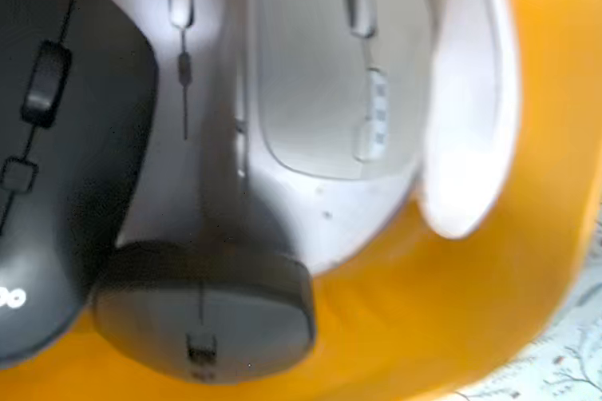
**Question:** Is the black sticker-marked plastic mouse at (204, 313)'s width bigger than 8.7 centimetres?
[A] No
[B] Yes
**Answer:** A

